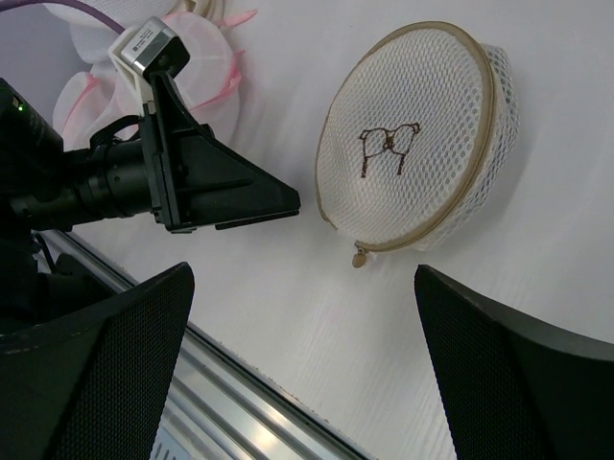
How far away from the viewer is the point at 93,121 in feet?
1.576

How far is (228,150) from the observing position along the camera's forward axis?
0.244 metres

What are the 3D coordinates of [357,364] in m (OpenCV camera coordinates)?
(0.039, 0.109, 0.301)

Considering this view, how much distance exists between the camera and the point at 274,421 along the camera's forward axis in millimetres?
324

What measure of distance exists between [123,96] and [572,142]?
47.2 centimetres

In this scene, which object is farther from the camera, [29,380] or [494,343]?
[494,343]

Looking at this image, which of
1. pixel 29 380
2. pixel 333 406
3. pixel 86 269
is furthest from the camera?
pixel 86 269

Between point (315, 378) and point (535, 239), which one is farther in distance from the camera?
point (315, 378)

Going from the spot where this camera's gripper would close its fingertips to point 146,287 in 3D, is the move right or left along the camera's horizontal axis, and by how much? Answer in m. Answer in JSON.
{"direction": "left", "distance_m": 0.047}

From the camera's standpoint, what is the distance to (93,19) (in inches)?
18.53

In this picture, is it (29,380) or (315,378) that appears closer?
(29,380)

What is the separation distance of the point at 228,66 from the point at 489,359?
0.430m

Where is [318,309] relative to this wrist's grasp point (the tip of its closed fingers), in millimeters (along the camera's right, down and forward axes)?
(11, 52, 180)

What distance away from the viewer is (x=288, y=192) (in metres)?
0.248

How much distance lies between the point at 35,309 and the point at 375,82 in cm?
42.6

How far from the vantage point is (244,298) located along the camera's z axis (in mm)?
371

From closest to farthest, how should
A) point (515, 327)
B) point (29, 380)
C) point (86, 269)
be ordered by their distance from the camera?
point (29, 380) → point (515, 327) → point (86, 269)

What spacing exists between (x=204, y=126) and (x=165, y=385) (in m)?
0.258

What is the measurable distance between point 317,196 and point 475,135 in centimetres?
14.5

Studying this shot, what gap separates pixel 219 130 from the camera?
0.414m

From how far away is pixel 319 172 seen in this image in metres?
0.322

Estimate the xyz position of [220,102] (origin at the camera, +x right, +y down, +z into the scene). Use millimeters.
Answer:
(-97, -140, 411)

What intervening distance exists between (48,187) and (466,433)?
0.943 ft

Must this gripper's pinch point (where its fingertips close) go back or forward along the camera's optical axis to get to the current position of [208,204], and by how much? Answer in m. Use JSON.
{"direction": "forward", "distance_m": 0.094}

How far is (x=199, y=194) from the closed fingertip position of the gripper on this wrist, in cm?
12.2

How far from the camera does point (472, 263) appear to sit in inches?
10.91

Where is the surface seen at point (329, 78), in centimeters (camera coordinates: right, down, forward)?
(2.2, -15.5, 38.4)
